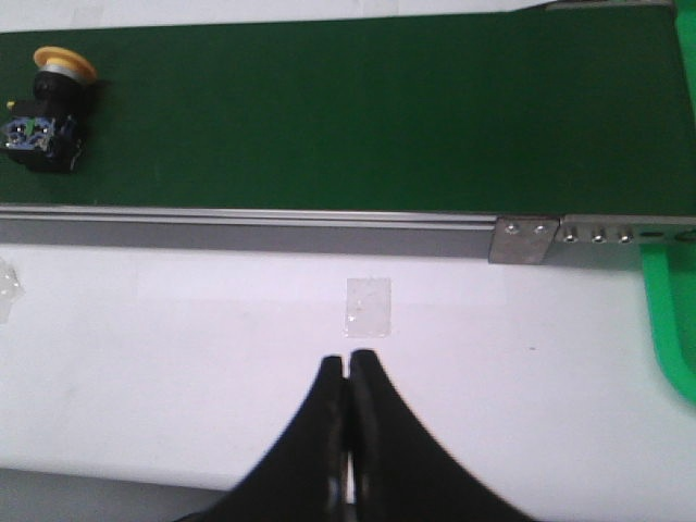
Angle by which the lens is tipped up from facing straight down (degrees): 23
